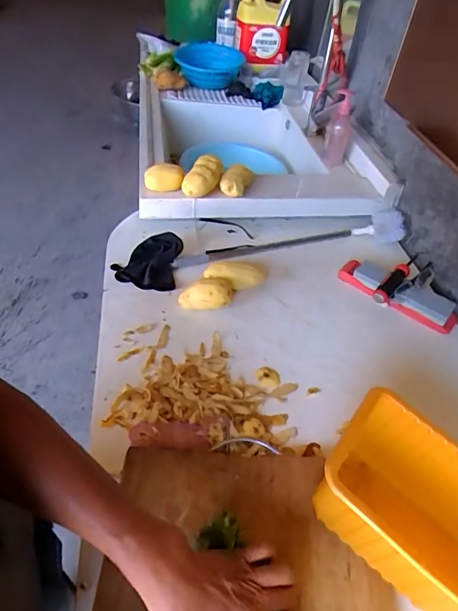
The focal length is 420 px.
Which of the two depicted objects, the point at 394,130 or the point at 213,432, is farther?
the point at 394,130

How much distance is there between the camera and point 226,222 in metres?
0.99

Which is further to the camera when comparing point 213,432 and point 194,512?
point 213,432

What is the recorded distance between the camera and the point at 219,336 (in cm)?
74.8

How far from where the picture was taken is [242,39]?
1.62 meters

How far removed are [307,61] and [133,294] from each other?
39.24 inches

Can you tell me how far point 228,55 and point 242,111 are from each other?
0.992 feet

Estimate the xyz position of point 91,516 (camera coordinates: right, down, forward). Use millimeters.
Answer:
(-122, 187, 369)

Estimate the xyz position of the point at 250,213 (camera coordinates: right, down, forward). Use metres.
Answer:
(0.051, -0.219, 0.997)

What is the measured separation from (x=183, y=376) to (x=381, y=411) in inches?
12.10

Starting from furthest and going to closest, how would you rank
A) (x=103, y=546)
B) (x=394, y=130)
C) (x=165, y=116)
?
1. (x=165, y=116)
2. (x=394, y=130)
3. (x=103, y=546)

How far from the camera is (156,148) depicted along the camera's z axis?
1.21m

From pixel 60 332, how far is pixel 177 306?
120.6 centimetres

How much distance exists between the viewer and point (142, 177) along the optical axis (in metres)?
0.95

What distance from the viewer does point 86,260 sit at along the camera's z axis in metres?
2.17

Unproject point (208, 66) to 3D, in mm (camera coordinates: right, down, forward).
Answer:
(-76, -880, 1531)

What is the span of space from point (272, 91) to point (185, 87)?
313mm

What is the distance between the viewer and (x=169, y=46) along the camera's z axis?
1.74 meters

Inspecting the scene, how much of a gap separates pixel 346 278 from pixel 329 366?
24.3 centimetres

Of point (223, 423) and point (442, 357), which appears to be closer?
point (223, 423)

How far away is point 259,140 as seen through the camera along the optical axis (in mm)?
1518

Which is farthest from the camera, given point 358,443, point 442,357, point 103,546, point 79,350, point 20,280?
point 20,280

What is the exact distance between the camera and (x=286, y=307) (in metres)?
0.83
